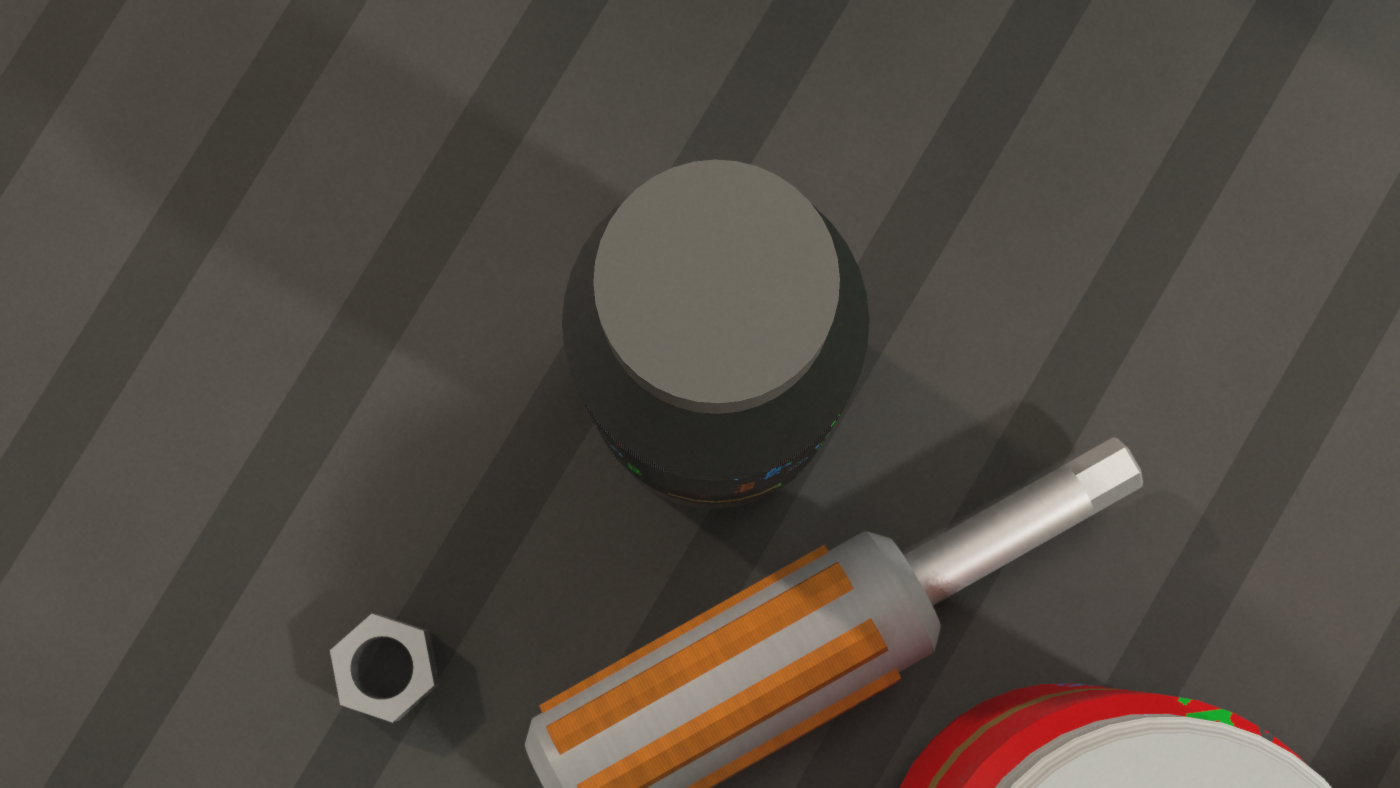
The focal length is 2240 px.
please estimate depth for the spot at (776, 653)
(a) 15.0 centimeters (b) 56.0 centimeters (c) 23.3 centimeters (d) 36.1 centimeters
(d) 36.1 centimeters
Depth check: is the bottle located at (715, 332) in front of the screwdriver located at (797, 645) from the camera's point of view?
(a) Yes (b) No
(a) Yes
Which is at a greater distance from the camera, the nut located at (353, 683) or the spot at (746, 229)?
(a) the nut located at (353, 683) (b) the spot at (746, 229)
(a) the nut located at (353, 683)
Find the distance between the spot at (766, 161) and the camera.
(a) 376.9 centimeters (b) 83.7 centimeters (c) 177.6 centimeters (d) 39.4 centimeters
(d) 39.4 centimeters
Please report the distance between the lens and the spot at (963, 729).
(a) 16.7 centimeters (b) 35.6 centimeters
(b) 35.6 centimeters
